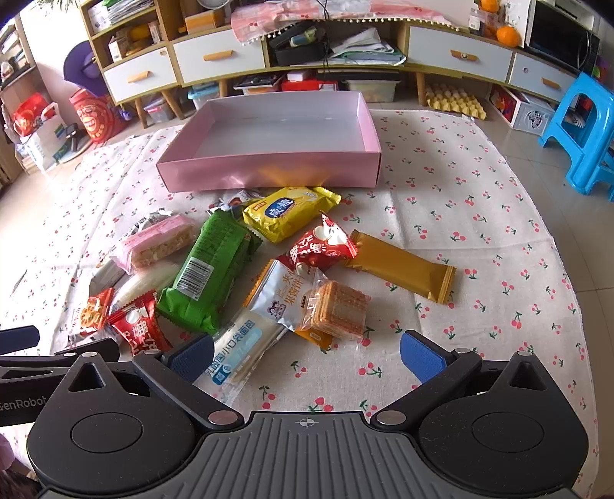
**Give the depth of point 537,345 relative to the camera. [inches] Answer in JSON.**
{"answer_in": 7.6}

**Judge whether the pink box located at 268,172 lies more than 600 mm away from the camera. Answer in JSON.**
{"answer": false}

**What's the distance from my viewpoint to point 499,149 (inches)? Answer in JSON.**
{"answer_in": 34.4}

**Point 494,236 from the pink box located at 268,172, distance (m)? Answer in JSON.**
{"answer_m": 0.255}

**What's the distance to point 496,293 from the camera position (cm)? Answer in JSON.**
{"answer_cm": 22.8}

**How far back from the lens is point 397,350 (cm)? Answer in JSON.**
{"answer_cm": 21.1}

